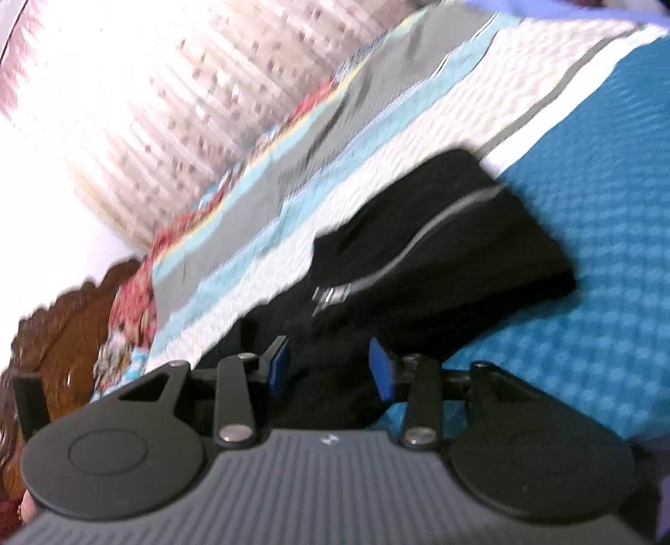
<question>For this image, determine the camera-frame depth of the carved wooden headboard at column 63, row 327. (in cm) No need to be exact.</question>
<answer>100 cm</answer>
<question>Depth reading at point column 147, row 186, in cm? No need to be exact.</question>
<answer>149 cm</answer>
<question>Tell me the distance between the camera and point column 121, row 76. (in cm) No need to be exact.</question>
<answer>111 cm</answer>
